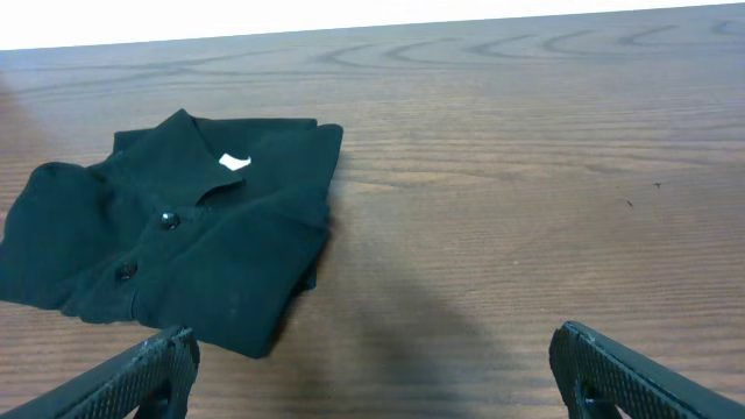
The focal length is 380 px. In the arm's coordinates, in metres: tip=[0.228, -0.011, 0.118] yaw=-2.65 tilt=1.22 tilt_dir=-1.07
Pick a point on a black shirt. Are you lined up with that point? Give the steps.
Black shirt: at (175, 243)
Going straight down, the gripper lands: below the picture
Gap right in the picture: about -0.119 m
Gap up in the picture: about 0.098 m
Picture right, in the arm's axes = (cos(yaw), sin(yaw)) = (cos(-2.65), sin(-2.65)) = (-0.882, -0.472)
Picture up, in the arm's axes = (-sin(yaw), cos(yaw)) = (0.472, -0.882)
Move = gap right * picture right + gap up * picture up = -0.119 * (-0.882, -0.472) + 0.098 * (0.472, -0.882) = (0.151, -0.030) m
Goal = tip + move = (0.228, -0.011) + (0.151, -0.030) = (0.379, -0.041) m
Distance to move = sqrt(0.151^2 + (-0.030)^2) = 0.154 m
Lined up (within 0.02 m)? 0.154 >= 0.02, so no
